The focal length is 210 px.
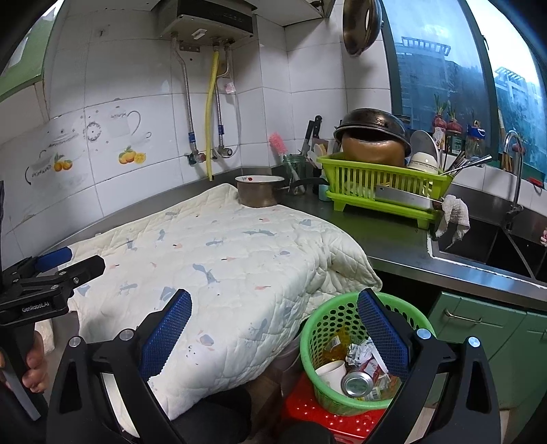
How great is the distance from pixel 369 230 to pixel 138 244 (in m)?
0.688

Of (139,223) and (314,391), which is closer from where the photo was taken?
(314,391)

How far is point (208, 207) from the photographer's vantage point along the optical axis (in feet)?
2.552

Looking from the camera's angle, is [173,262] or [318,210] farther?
[318,210]

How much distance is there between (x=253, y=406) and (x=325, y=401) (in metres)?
0.415

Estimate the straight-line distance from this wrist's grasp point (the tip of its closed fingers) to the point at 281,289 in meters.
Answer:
0.255

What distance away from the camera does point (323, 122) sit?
85.6 cm

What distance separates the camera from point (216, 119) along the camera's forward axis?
0.743 meters

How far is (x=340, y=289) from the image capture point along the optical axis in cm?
54.1

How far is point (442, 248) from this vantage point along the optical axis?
1.395ft

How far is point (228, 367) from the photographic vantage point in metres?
0.265

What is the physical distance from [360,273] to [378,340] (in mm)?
426

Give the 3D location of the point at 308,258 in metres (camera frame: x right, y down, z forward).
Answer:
(0.079, 0.056, 0.451)

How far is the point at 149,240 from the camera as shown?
574mm

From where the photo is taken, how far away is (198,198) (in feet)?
2.505

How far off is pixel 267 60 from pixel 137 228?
0.844 m

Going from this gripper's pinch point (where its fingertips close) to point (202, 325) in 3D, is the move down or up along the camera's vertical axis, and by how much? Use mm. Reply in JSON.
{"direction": "down", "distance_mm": 110}

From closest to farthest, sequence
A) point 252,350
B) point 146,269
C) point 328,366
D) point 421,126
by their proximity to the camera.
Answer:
point 252,350 < point 328,366 < point 146,269 < point 421,126

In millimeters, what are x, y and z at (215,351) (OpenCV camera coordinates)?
(-81, 169, 256)

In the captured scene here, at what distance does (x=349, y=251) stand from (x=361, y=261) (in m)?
0.036

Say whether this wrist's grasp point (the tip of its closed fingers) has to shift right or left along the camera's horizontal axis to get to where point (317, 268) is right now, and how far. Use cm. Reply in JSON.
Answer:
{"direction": "right", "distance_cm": 10.1}

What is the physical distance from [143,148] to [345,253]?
2.244 ft

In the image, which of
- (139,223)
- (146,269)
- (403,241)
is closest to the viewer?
(146,269)

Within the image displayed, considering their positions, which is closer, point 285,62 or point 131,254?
point 131,254

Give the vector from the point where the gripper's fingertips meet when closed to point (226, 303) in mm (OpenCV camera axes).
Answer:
(-80, 85, 212)

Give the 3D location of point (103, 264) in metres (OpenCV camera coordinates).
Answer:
(-0.154, 0.029, 0.144)

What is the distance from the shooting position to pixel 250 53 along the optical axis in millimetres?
647
